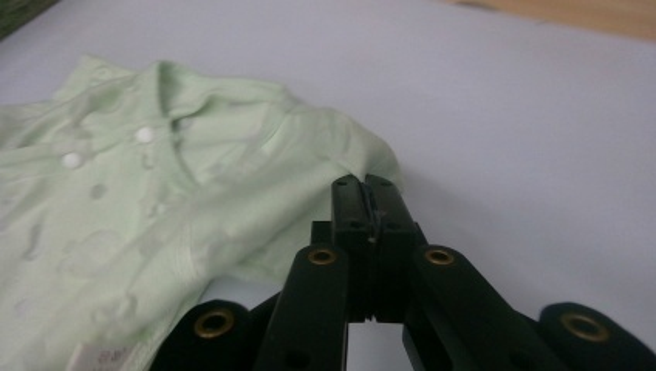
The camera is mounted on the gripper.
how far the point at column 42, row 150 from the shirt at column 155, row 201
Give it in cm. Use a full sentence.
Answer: The 3D distance between the point at column 42, row 150 and the shirt at column 155, row 201 comes to 8.6 centimetres.
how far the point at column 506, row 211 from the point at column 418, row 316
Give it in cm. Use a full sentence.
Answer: The 3D distance between the point at column 506, row 211 and the point at column 418, row 316 comes to 10.6 centimetres.
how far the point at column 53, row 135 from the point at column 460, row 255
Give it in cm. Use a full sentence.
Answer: The 3D distance between the point at column 53, row 135 and the point at column 460, row 255 comes to 24.1 centimetres.
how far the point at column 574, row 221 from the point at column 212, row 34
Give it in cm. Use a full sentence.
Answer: The 3D distance between the point at column 574, row 221 and the point at column 212, row 34 comes to 25.8 centimetres.
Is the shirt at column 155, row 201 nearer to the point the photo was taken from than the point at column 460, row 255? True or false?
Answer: false
